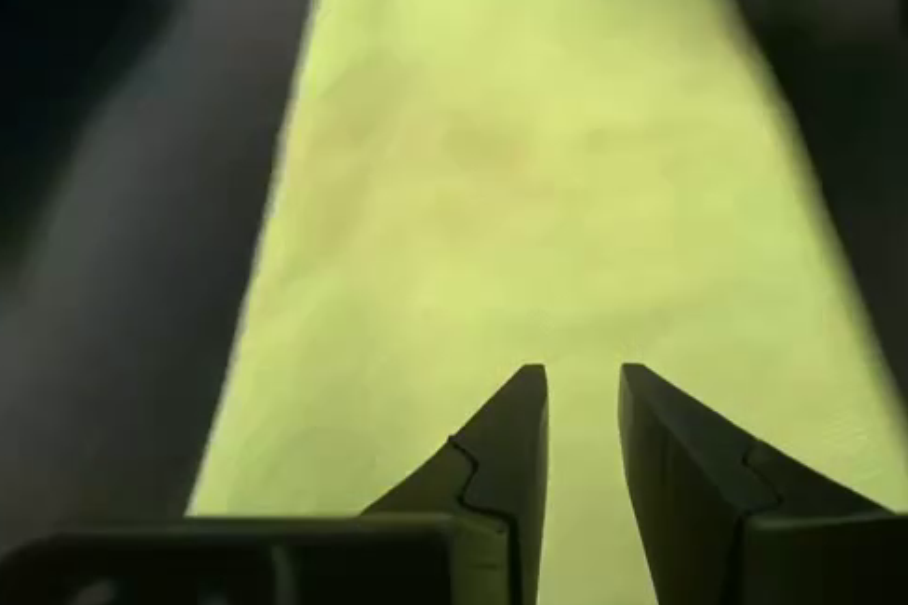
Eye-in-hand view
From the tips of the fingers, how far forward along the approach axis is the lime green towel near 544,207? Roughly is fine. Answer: 0.07 meters
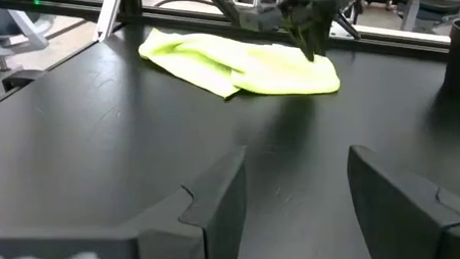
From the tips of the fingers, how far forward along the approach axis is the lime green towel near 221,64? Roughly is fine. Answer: 0.38 meters
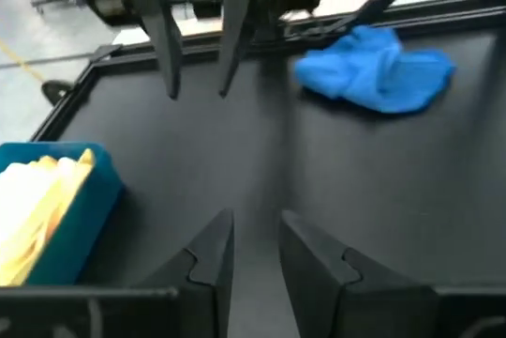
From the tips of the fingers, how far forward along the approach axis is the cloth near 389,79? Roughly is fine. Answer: 0.31 meters
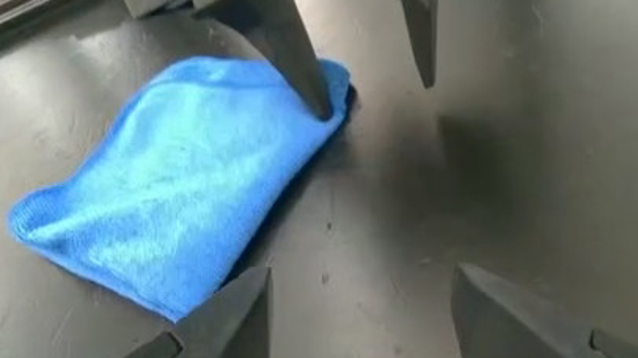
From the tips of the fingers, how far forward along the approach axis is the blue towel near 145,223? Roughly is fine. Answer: 0.12 meters
